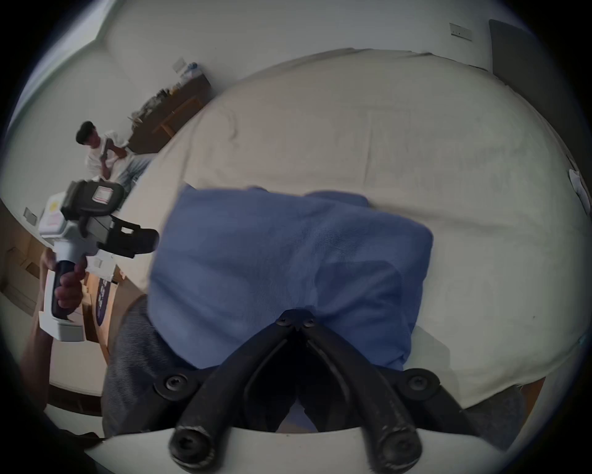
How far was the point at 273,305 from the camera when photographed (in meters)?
0.131

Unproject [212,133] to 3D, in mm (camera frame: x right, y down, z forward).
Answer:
(-246, -307, 423)

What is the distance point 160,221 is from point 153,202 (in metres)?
0.135

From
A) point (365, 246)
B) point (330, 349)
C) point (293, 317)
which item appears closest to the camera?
point (330, 349)

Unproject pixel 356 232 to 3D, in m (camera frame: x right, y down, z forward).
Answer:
(0.046, -0.004, 0.128)

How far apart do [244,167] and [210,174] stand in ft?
0.277

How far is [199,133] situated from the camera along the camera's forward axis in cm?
49.6

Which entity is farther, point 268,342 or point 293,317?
point 293,317

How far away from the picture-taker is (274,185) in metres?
0.216

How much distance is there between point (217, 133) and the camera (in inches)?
15.91

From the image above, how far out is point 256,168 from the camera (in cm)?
24.8

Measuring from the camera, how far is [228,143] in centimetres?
33.6

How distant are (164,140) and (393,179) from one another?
5.499 ft

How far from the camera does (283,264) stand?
14.3cm

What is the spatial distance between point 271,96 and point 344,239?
54.7 centimetres

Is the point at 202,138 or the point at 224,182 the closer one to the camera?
the point at 224,182

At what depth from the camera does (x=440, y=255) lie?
117 mm

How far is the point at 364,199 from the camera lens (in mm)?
158

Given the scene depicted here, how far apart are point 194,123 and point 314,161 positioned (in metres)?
0.814

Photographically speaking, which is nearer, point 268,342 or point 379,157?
point 268,342

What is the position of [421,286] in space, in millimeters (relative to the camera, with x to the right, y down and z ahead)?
(94, 36, 105)

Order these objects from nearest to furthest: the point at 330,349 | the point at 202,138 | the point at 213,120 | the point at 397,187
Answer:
the point at 330,349 < the point at 397,187 < the point at 202,138 < the point at 213,120

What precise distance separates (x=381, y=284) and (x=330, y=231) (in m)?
0.054
